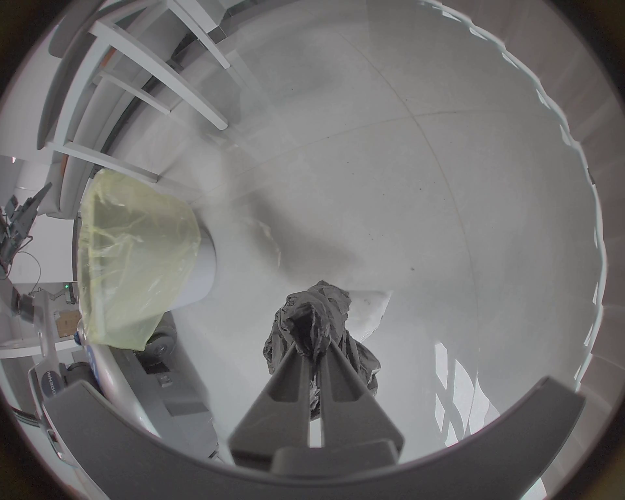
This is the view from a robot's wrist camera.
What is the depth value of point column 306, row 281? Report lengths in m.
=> Depth: 0.340 m.
